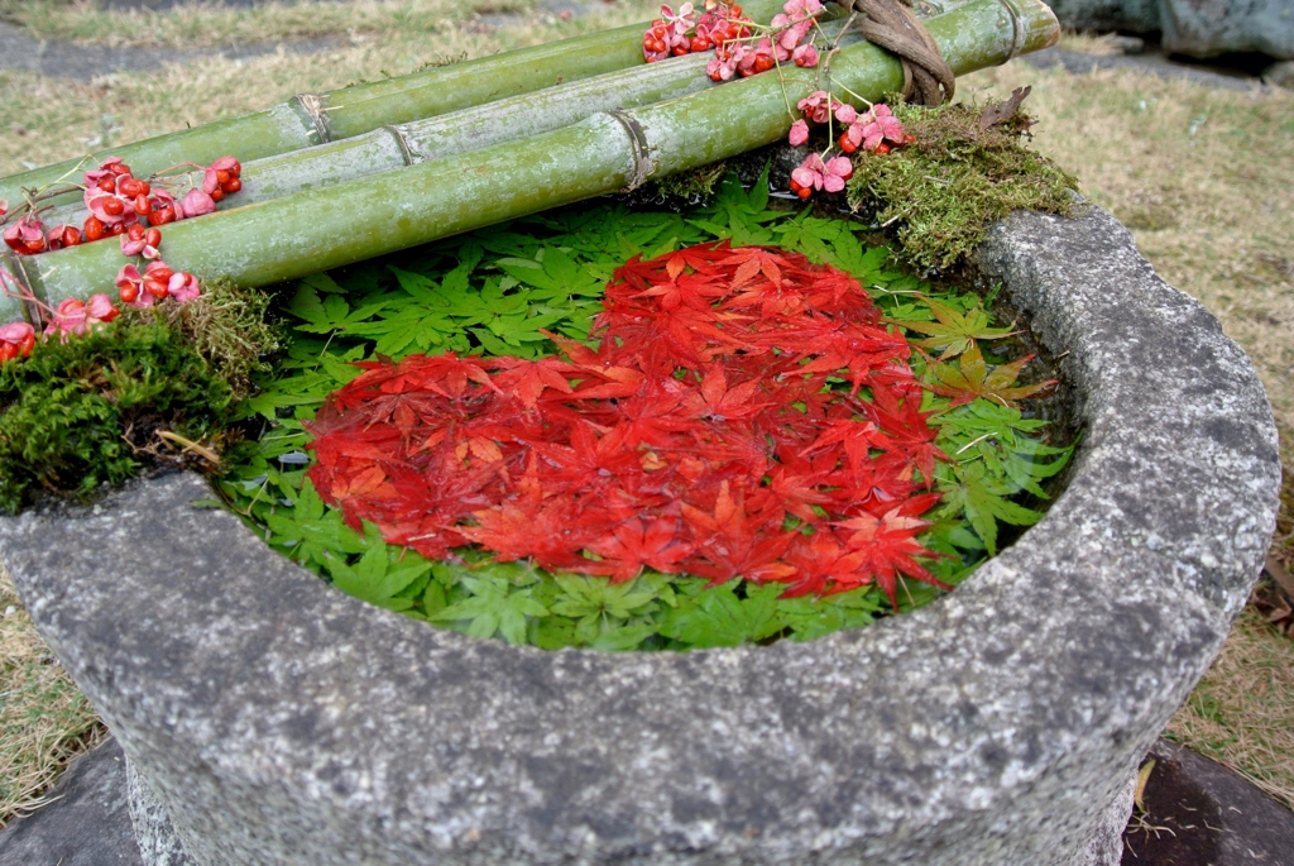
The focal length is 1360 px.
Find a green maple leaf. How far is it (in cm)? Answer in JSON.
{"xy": [953, 328], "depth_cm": 78.7}
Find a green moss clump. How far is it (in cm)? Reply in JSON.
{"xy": [955, 180], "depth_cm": 83.9}
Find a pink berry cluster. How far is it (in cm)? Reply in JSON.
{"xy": [849, 142], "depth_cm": 86.8}
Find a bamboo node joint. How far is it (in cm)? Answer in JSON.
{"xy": [640, 149], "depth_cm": 80.8}
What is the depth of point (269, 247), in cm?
73.1
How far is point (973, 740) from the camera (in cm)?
56.3
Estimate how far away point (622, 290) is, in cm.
80.7
